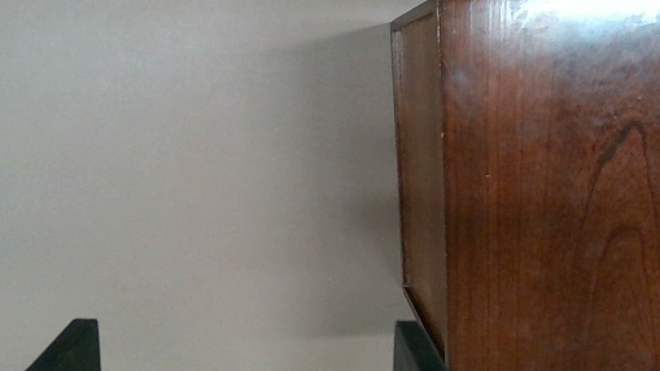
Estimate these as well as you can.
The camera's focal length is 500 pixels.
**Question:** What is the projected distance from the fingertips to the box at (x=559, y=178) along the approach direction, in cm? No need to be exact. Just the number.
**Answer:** 26

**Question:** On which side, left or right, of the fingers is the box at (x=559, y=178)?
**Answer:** right

